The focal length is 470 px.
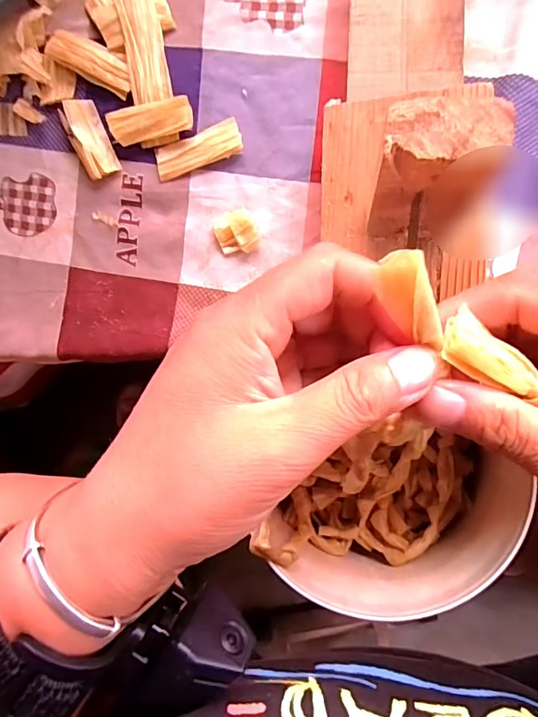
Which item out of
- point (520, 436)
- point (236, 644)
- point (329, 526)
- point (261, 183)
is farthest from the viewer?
point (329, 526)

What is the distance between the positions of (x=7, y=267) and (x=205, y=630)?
0.270 m

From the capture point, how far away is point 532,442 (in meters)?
0.146

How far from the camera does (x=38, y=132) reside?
1.027ft

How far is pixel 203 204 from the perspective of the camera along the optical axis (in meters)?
0.301

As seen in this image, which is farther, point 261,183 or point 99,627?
point 261,183

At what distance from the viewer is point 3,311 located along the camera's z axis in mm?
325

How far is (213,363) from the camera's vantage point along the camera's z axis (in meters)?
0.143

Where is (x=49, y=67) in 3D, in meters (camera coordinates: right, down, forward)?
(-0.142, -0.189, 0.303)

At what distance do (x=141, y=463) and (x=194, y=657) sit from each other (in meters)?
0.082

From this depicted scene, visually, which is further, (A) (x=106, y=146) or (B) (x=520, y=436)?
(A) (x=106, y=146)

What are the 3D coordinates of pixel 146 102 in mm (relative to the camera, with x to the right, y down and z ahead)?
(-77, -162, 294)

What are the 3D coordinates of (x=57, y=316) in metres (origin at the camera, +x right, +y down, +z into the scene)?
(-0.143, -0.028, 0.316)

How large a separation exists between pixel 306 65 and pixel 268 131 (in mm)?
45

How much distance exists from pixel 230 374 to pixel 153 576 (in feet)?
0.225

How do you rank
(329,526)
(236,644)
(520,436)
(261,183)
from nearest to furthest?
1. (520,436)
2. (236,644)
3. (261,183)
4. (329,526)

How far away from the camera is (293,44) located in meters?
0.287

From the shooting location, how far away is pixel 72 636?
14.9cm

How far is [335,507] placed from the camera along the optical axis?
0.527 metres

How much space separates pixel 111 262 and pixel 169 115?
0.325 feet

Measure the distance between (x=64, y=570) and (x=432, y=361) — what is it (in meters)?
0.134

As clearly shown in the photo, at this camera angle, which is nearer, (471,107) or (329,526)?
(471,107)

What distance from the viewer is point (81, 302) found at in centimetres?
31.3
